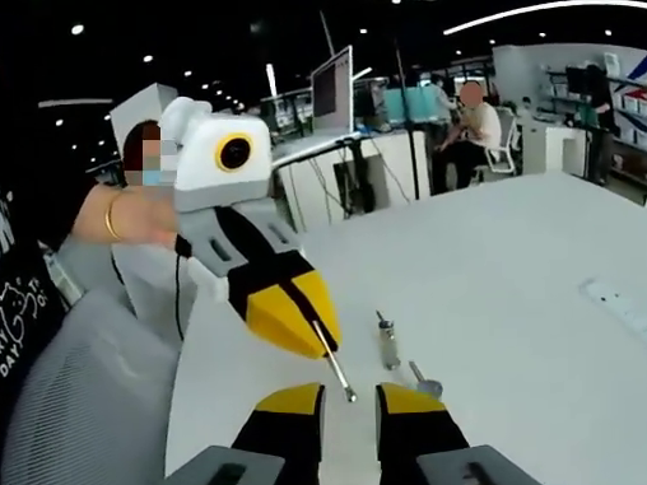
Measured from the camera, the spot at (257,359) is 30.3 cm away.
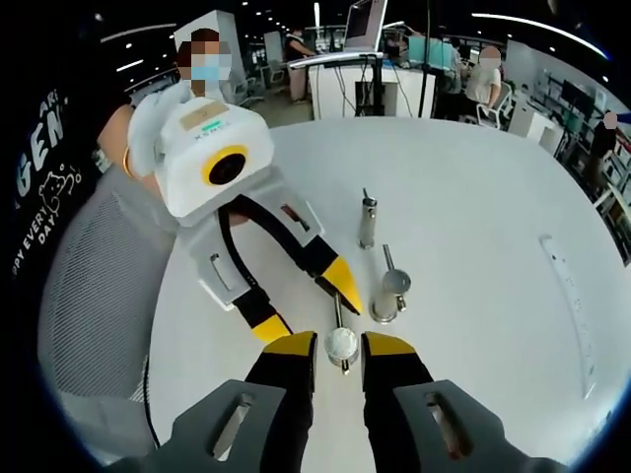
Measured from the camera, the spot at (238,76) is 277.5 cm away.
